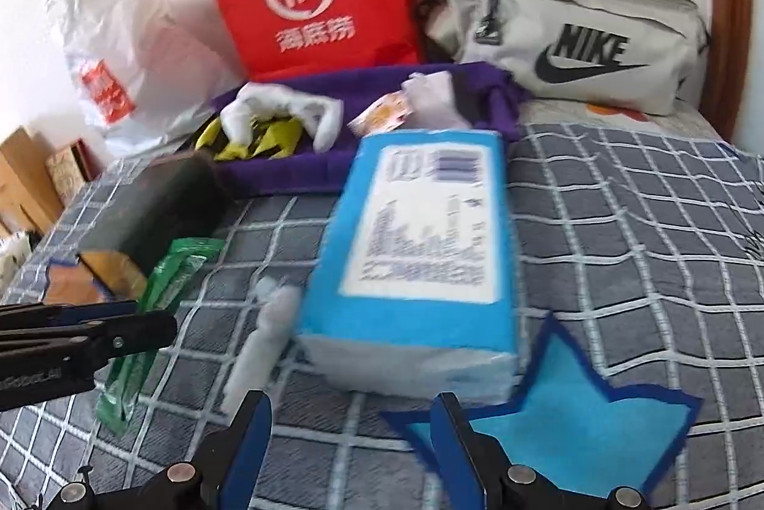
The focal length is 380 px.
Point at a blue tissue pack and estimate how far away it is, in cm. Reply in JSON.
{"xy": [408, 300], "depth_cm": 14.9}
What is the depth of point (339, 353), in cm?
15.7
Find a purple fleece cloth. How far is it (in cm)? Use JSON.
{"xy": [305, 172], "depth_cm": 28.1}
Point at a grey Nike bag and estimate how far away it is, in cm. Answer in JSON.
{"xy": [612, 39], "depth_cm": 25.5}
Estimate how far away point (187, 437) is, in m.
0.193
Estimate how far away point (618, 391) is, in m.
0.149
